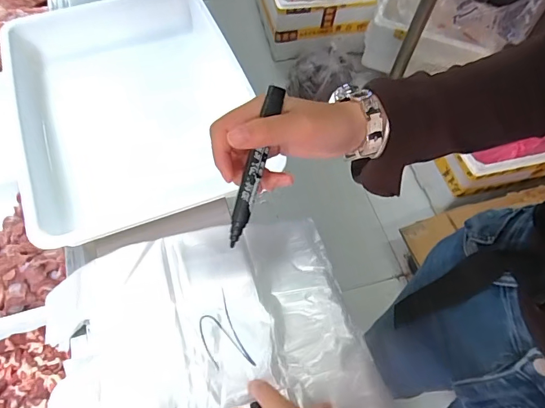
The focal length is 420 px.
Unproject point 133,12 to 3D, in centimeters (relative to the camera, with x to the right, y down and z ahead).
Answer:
(-21.9, -30.2, 65.4)

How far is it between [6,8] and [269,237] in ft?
3.12

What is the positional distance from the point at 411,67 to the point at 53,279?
4.761 ft

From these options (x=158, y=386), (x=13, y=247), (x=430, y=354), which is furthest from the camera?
(x=13, y=247)

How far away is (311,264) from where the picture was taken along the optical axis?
20.01 inches

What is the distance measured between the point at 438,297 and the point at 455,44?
1.46 meters

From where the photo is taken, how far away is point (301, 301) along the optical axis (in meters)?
0.48

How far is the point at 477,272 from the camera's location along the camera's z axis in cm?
40.3

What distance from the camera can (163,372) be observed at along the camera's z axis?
41.5 centimetres

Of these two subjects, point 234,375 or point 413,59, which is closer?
point 234,375

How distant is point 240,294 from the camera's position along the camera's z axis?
1.510 ft

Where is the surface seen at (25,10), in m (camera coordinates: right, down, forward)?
(-0.607, -0.474, 1.011)

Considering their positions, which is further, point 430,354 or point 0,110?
point 0,110

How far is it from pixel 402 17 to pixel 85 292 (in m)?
1.56

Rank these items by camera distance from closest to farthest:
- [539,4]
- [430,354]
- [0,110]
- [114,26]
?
[430,354] < [114,26] < [0,110] < [539,4]

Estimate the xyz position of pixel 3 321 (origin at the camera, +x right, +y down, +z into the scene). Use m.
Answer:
(-0.445, 0.194, 0.681)

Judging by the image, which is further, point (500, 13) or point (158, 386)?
point (500, 13)

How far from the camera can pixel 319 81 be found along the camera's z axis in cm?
175.5

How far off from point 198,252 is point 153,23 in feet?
1.35

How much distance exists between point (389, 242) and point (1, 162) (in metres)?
1.16

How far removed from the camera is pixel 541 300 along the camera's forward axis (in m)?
0.34

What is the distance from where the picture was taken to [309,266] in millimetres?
505

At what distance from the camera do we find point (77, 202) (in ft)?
1.68
